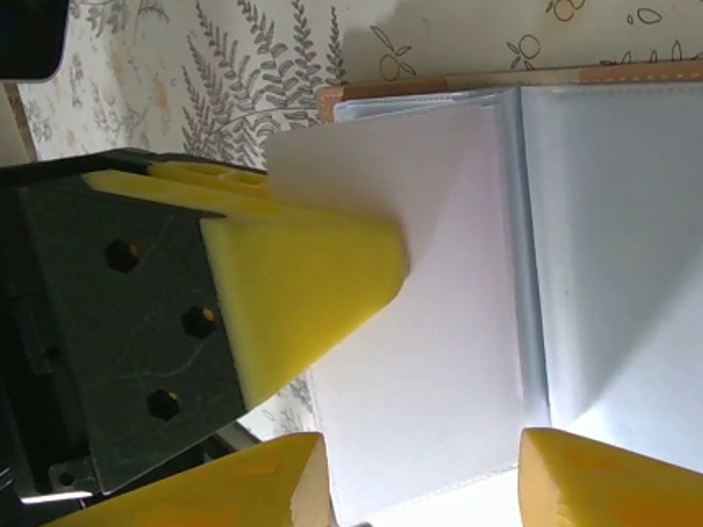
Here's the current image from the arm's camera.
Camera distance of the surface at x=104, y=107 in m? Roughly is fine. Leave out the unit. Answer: 0.41
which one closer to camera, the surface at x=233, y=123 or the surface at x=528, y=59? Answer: surface at x=528, y=59
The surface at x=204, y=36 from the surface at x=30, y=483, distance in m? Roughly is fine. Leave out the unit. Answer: 0.20
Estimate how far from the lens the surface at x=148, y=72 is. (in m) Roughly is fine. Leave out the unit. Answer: 0.33
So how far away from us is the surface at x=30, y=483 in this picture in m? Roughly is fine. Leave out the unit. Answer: 0.13
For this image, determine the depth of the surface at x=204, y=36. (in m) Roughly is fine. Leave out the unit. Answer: 0.27
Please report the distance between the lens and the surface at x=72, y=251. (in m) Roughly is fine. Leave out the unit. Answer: 0.12
